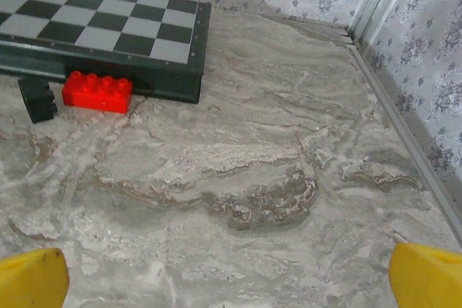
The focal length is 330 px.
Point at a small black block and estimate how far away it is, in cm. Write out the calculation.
Position in the image: (37, 95)
Opposite edges: (31, 77), (46, 119)
Size in the image = √((46 - 31)² + (119 - 77)²) = 45 px
True size ≈ 4.2 cm
Distance from the camera = focal length · true size / size in the image = 330 · 4.2 / 45 = 30.8 cm
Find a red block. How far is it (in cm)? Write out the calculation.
Position in the image: (89, 91)
Opposite edges: (63, 87), (130, 97)
Size in the image = √((130 - 63)² + (97 - 87)²) = 68 px
True size ≈ 6.6 cm
Distance from the camera = focal length · true size / size in the image = 330 · 6.6 / 68 = 32.0 cm
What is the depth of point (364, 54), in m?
0.642
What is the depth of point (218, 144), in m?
0.338
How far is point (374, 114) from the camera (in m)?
0.429
